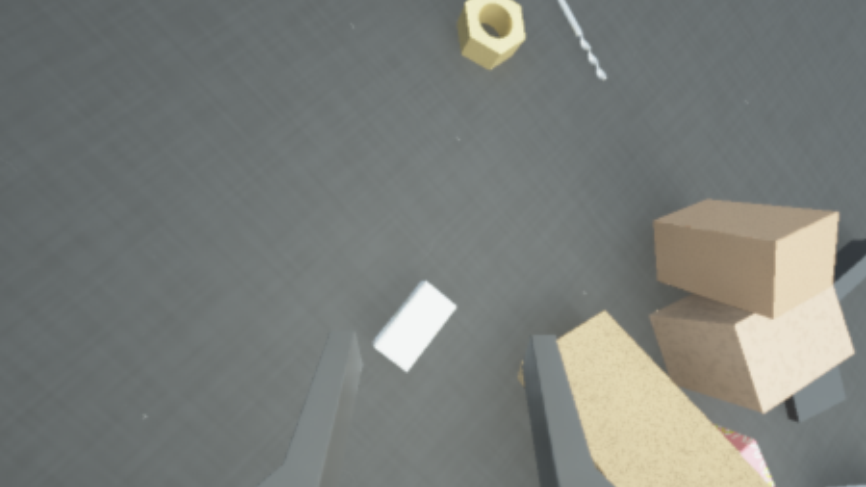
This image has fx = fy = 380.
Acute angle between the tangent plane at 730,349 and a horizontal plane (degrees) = 89
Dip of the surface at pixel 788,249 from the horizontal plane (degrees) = 16
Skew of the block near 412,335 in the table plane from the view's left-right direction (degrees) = 51
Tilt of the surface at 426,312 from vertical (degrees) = 90
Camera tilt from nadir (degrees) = 14
